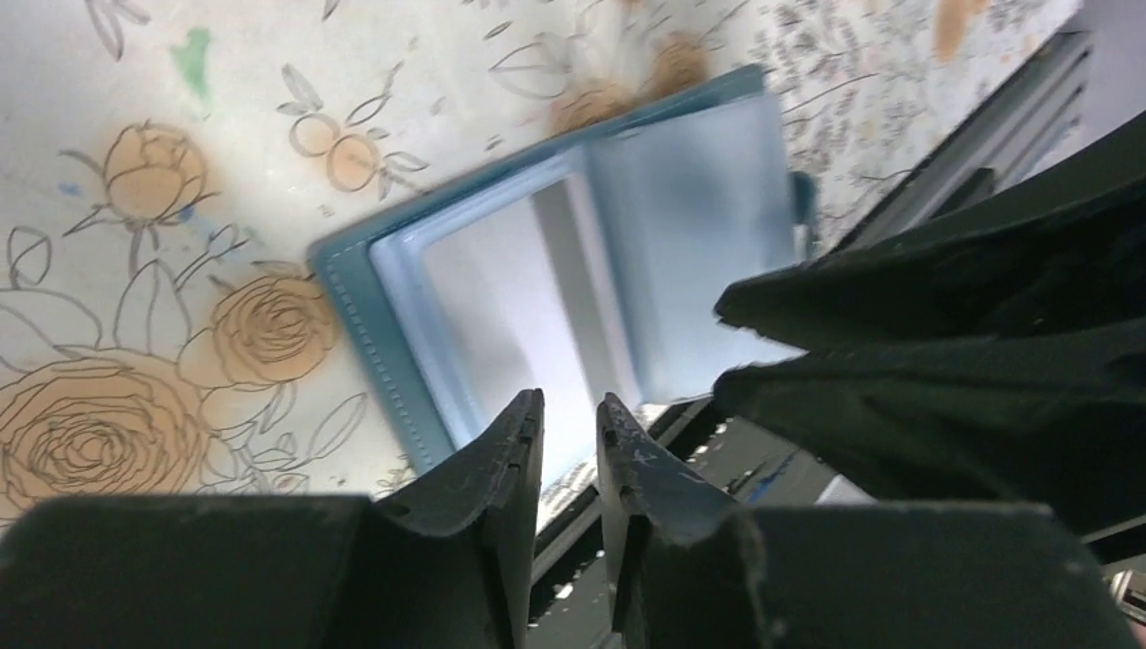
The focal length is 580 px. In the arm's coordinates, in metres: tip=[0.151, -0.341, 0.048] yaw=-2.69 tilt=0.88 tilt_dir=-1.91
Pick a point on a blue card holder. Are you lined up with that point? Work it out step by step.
Blue card holder: at (630, 280)
Going straight down, the gripper lands at: (512, 376)
Gap right in the image ≈ 0.044 m
Gap up in the image ≈ 0.022 m
Image right, in the arm's axes = (cos(yaw), sin(yaw)) = (cos(-2.69), sin(-2.69)) = (-0.900, -0.436)
Image up, in the arm's axes = (-sin(yaw), cos(yaw)) = (0.436, -0.900)
Move = gap right × image right + gap up × image up = 0.044 × (-0.900, -0.436) + 0.022 × (0.436, -0.900) = (-0.030, -0.039) m
Goal = tip + move = (0.151, -0.341) + (-0.030, -0.039) = (0.121, -0.380) m
Length of the move = √((-0.030)² + (-0.039)²) = 0.049 m
Lined up (within 0.02 m)? 0.049 ≥ 0.02, so no
